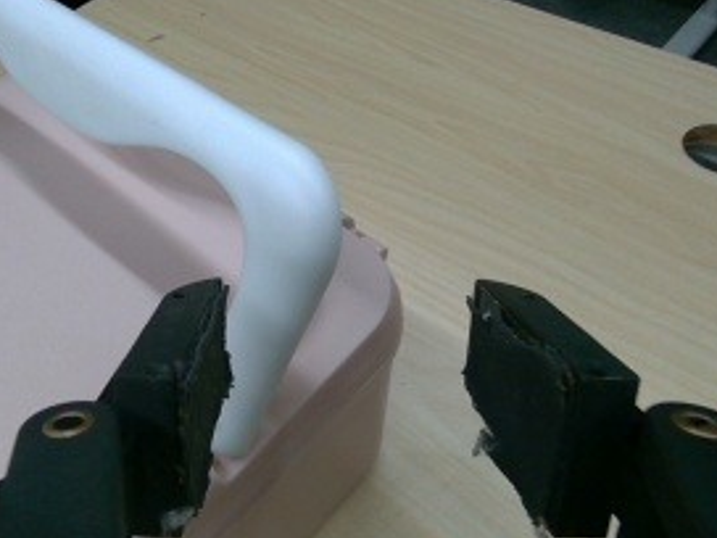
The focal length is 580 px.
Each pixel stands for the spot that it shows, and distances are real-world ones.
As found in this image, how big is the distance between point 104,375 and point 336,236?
0.078m

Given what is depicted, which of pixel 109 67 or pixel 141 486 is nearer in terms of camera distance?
pixel 141 486

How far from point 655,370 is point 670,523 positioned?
286 mm

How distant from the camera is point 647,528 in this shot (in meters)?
0.070

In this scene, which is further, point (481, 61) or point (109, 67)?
point (481, 61)

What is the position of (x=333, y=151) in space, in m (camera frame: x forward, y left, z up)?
(0.419, 0.019, 0.085)

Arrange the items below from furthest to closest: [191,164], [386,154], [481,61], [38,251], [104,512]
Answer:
[481,61] → [386,154] → [191,164] → [38,251] → [104,512]

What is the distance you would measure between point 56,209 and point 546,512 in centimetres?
17.4

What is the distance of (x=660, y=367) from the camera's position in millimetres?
319

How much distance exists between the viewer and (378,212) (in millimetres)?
384

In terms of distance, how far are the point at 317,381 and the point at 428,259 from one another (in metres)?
0.213

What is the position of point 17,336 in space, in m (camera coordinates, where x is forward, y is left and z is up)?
(0.156, 0.099, -0.019)

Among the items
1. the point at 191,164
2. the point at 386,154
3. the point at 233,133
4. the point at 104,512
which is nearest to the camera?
the point at 104,512

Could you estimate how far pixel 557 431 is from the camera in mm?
75

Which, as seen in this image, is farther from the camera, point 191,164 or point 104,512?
point 191,164

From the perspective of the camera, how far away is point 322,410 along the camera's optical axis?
16.5 centimetres

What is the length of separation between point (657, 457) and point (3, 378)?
0.508 feet

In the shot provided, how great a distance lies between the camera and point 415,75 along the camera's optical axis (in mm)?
468

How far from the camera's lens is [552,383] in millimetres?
76

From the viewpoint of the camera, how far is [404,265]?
359 mm

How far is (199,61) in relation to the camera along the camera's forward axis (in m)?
0.486

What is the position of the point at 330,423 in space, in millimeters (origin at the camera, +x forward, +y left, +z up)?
(175, 9, -47)

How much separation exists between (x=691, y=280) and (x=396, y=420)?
19.3 centimetres
